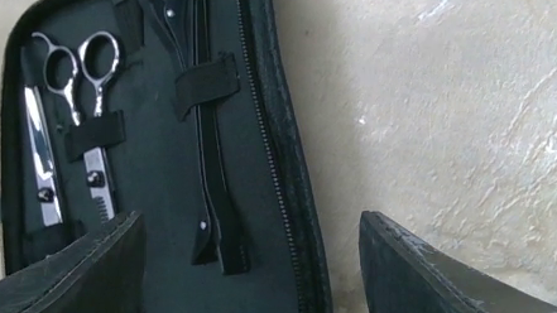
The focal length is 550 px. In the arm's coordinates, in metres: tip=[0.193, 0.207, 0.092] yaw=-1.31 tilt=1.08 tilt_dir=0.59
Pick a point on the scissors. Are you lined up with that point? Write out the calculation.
Scissors: pixel (95, 159)
Spot straight below the gripper: (322, 229)
Offset right in the picture ≈ -0.129 m
Offset up in the picture ≈ 0.035 m
Picture right, in the arm's axes = (cos(yaw), sin(yaw)) = (cos(-1.31), sin(-1.31)) = (0.258, -0.966)
Picture up, in the arm's axes = (-sin(yaw), cos(yaw)) = (0.966, 0.258)
Move = offset right × picture right + offset up × picture up = -0.129 × (0.258, -0.966) + 0.035 × (0.966, 0.258) = (0.001, 0.134) m
New position = tip + move = (0.193, 0.207) + (0.001, 0.134) = (0.194, 0.341) m
Distance to move = √(0.001² + 0.134²) = 0.134 m
Lined up (within 0.02 m)? 0.134 ≥ 0.02, so no
